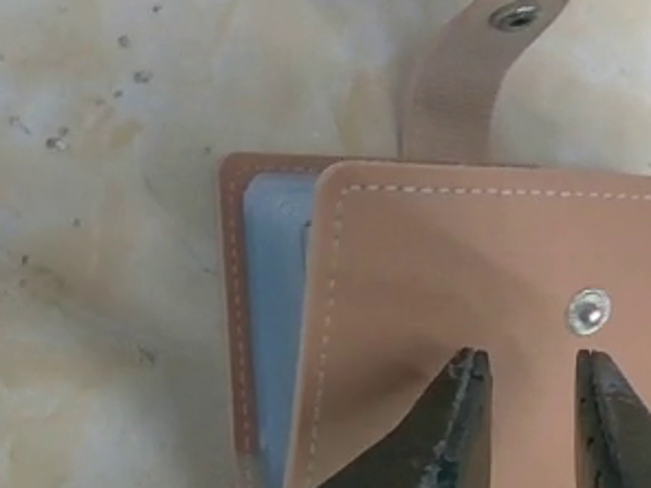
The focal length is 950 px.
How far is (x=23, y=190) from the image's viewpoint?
7.24 inches

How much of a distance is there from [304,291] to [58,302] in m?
0.055

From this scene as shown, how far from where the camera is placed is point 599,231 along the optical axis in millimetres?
163

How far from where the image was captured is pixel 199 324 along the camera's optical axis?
0.620 feet

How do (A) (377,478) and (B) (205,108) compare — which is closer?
(A) (377,478)

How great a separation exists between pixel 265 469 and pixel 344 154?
67 mm

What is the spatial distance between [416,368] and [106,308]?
0.198ft

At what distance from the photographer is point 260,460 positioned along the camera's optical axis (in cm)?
18.6

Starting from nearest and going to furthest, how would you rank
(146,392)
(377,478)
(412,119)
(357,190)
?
(377,478) → (357,190) → (146,392) → (412,119)

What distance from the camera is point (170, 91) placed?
198mm

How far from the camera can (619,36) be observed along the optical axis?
9.60 inches

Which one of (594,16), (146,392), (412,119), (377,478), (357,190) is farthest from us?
(594,16)

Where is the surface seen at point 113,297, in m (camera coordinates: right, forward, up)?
(-0.037, 0.185, -0.010)

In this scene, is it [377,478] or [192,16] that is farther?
[192,16]

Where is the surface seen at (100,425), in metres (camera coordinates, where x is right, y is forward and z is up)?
(-0.038, 0.179, -0.032)

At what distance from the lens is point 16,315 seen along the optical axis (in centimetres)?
17.8

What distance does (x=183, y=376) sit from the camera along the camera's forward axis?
0.609 ft

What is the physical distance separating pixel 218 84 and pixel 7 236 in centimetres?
5.0

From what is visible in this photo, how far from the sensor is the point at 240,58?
20.5 centimetres

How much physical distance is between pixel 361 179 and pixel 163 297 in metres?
0.058

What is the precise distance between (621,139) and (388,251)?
112mm

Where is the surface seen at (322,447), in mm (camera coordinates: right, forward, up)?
(0, 154, -32)
